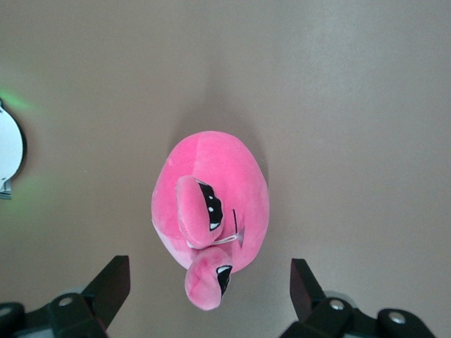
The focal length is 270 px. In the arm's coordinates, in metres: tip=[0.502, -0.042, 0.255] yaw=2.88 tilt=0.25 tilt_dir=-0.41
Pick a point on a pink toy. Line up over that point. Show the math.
Pink toy: pixel (209, 218)
Spot straight below the gripper: (250, 220)
Offset right in the picture ~ -0.023 m
Offset up in the picture ~ 0.018 m
Picture right, in the arm's axes = (cos(yaw), sin(yaw)) = (cos(2.88), sin(2.88)) = (-0.966, 0.259)
Picture up, in the arm's axes = (-sin(yaw), cos(yaw)) = (-0.259, -0.966)
Move = offset right * picture right + offset up * picture up = -0.023 * (-0.966, 0.259) + 0.018 * (-0.259, -0.966) = (0.018, -0.023) m
New position = tip + move = (0.502, -0.042) + (0.018, -0.023) = (0.520, -0.065) m
Length of the move = sqrt(0.018**2 + (-0.023)**2) = 0.029 m
Lined up already (within 0.02 m)? 0.029 >= 0.02, so no
